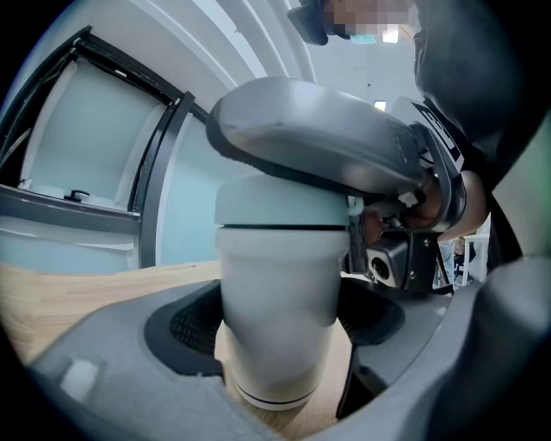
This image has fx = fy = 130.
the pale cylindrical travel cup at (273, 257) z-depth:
3 in
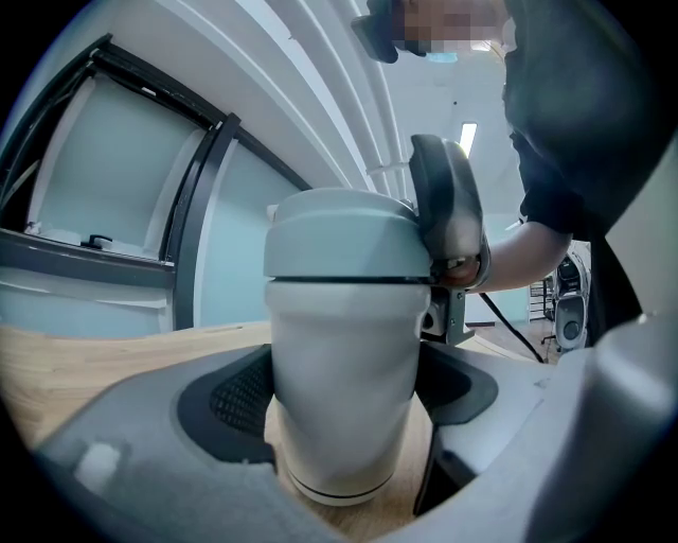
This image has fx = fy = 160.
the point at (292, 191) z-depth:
50 in
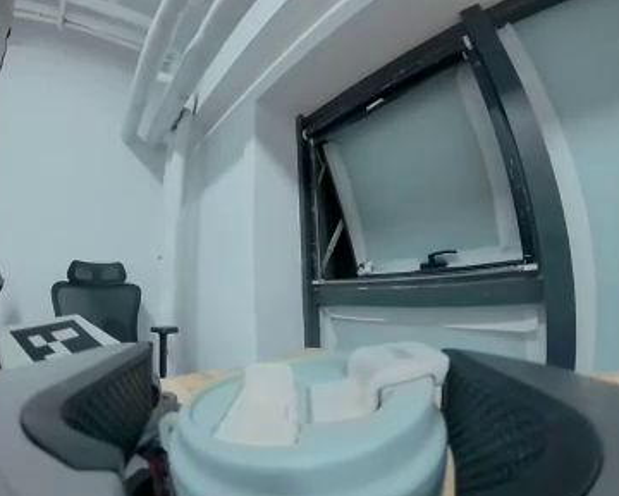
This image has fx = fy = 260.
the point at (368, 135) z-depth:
46 in
